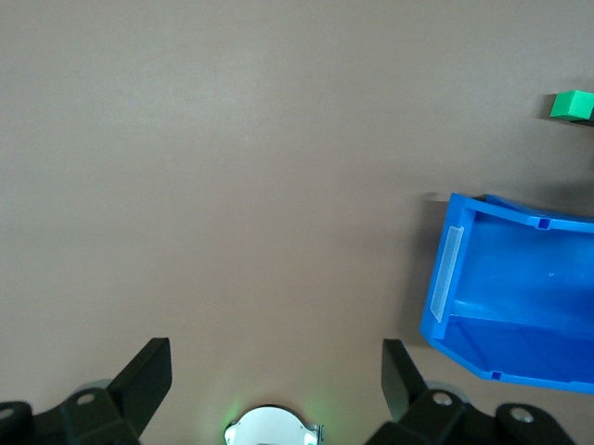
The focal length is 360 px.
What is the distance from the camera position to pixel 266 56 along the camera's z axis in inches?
21.56

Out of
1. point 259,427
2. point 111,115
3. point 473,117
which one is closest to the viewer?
point 473,117

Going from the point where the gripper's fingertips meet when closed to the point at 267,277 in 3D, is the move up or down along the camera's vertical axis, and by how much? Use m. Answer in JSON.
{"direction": "down", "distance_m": 0.030}

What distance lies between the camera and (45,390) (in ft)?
2.47

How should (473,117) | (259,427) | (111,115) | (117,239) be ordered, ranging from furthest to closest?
(259,427) → (117,239) → (111,115) → (473,117)

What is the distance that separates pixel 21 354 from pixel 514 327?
3.143 feet

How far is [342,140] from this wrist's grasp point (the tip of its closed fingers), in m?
0.46

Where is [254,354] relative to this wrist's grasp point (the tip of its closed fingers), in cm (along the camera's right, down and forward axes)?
(-7.6, 18.5, 52.7)

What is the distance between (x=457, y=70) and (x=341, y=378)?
571 mm

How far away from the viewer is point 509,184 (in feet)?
1.88

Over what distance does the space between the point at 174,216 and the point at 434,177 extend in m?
0.44

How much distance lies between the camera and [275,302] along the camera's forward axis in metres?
0.66

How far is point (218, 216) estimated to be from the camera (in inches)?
24.49

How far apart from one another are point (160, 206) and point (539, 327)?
0.70 meters

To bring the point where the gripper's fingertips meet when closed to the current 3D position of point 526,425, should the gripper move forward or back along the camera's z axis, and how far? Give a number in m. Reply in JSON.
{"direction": "back", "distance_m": 0.072}

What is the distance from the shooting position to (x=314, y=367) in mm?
689

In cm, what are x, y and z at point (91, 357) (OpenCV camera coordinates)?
(-42.1, 26.5, 72.1)

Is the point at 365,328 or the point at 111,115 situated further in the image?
the point at 365,328

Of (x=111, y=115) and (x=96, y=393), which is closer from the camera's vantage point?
(x=96, y=393)

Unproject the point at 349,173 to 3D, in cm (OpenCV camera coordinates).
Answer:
(8.1, -8.6, 58.7)

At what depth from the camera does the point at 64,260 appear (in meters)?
0.67

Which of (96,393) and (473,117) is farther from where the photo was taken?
(473,117)

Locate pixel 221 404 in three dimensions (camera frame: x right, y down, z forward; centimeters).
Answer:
(-16.0, 36.4, 72.9)

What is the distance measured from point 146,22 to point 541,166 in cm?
65.5

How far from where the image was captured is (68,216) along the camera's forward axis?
2.108ft

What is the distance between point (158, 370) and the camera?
5.43 inches

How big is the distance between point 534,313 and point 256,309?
49.4 cm
